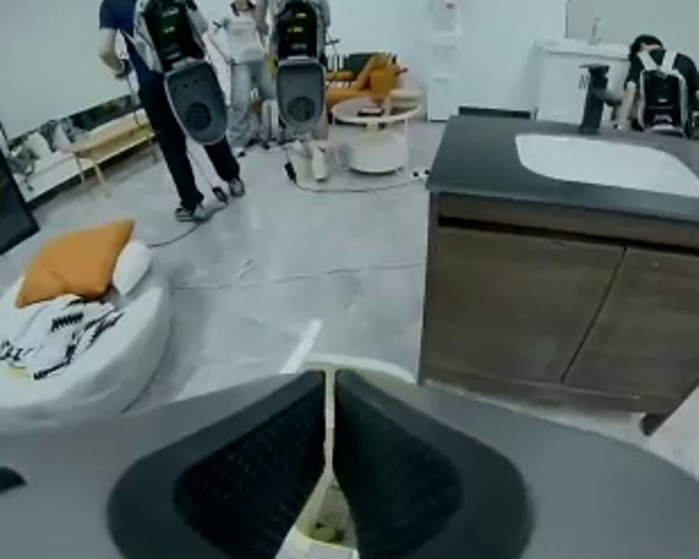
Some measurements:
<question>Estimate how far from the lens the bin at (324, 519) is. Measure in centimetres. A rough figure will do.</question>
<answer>82 centimetres</answer>
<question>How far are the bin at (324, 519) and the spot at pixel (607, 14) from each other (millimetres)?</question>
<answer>3867 millimetres</answer>
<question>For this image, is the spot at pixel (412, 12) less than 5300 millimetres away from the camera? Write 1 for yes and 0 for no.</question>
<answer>1</answer>
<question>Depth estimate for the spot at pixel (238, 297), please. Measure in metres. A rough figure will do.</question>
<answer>1.51 metres</answer>
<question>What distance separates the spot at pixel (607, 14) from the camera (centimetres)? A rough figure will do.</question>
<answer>205 centimetres</answer>
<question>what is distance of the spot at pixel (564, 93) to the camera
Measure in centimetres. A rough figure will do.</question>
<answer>234 centimetres</answer>
